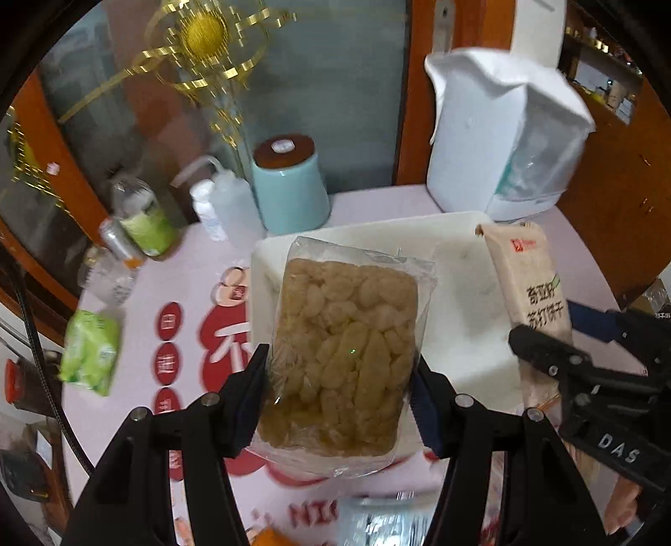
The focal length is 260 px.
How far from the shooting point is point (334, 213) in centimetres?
42.7

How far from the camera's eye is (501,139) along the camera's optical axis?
21.9 centimetres

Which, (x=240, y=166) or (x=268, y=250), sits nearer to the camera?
(x=268, y=250)

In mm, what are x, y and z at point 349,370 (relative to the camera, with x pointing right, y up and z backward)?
(6, -32, -92)

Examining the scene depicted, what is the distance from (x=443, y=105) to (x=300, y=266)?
0.352 meters

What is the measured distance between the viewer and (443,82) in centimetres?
25.9

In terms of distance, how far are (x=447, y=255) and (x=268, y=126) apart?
0.350 m

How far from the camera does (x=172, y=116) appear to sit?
0.921 ft

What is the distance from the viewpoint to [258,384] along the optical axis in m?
0.090

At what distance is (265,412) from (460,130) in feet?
1.230

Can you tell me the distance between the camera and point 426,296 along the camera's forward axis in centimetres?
10.2

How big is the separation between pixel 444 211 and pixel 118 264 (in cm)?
60.7

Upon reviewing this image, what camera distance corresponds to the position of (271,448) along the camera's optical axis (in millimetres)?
87

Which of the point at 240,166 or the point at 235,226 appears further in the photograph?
the point at 240,166

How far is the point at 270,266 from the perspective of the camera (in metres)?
0.315

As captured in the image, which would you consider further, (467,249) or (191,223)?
(191,223)

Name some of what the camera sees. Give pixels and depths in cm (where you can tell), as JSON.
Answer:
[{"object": "white bin", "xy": [466, 311], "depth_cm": 32.0}, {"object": "light blue canister", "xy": [289, 189], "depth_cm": 32.7}, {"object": "green packet", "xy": [88, 349]}, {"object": "green-label bottle", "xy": [143, 219], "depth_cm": 31.0}, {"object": "white lidded container", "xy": [503, 139], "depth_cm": 21.6}, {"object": "cracker pack", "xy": [529, 286], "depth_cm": 12.5}]

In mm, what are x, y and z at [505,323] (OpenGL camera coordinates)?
(232, -53, -291)
